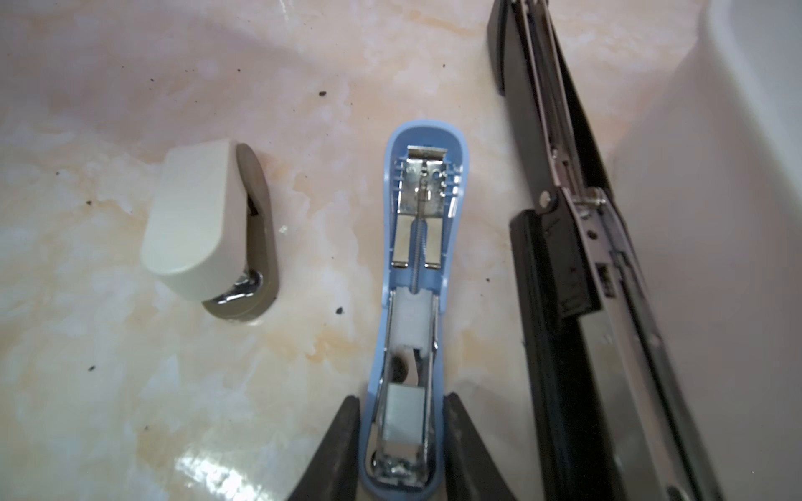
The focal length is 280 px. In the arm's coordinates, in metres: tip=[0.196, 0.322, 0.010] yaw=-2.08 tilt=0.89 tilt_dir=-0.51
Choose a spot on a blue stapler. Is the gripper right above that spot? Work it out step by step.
Blue stapler: pixel (419, 242)
Going straight down, the gripper lands at: (395, 411)
Gap right in the picture: about 0.008 m
Gap up in the picture: about 0.049 m
Picture right, in the arm's axes = (cos(yaw), sin(yaw)) = (cos(-2.08), sin(-2.08)) = (-0.487, -0.873)
Picture up, in the arm's axes = (-sin(yaw), cos(yaw)) = (0.873, -0.487)
Move = gap right * picture right + gap up * picture up = 0.008 * (-0.487, -0.873) + 0.049 * (0.873, -0.487) = (0.039, -0.031) m
Goal = tip + move = (0.196, 0.322) + (0.039, -0.031) = (0.235, 0.291) m
Length of the move = sqrt(0.039^2 + (-0.031)^2) = 0.050 m
Lined up (within 0.02 m)? 0.050 >= 0.02, so no
